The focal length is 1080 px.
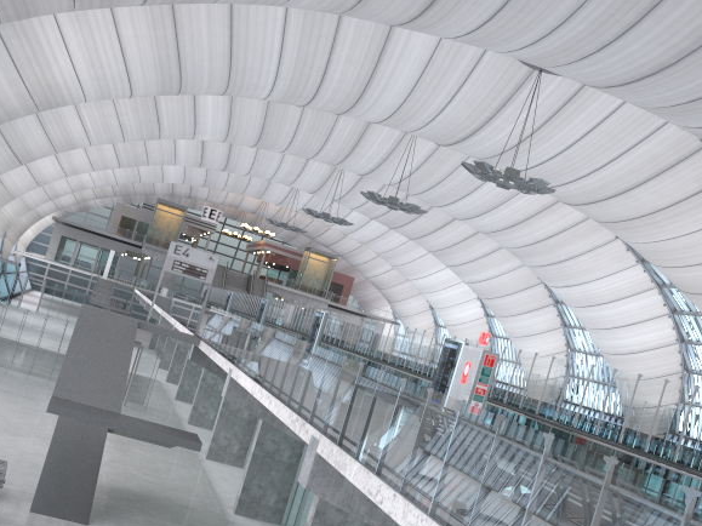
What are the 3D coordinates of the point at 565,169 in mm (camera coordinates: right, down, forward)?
(10203, -4456, 51018)

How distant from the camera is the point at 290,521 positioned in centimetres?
3329

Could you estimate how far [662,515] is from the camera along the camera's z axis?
19.2 feet

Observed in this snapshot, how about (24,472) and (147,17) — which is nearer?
(24,472)

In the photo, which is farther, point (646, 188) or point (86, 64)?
point (646, 188)

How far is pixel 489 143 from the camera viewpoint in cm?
5118

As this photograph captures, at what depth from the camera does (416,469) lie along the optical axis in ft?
32.9

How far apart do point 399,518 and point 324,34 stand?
1436 inches

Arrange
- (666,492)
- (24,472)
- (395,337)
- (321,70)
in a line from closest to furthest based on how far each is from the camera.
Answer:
(666,492)
(24,472)
(395,337)
(321,70)

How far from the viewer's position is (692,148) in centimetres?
4687

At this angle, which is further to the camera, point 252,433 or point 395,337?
point 252,433

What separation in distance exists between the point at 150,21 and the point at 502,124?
1599cm

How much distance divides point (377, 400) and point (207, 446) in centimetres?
3321

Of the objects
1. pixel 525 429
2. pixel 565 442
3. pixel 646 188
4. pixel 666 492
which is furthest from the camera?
pixel 646 188

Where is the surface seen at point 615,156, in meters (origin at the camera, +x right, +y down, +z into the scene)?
(12.02, -4.82, 48.75)

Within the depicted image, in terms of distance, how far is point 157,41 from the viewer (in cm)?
4469

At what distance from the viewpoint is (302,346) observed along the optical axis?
1709 centimetres

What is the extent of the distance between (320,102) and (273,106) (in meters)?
13.0

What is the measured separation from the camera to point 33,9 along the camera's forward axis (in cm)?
3064

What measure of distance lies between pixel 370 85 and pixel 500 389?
25.1 metres

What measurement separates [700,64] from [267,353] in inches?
736

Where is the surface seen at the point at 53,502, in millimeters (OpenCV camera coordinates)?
(-7423, 5996, 26955)

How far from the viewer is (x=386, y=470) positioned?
10921 millimetres
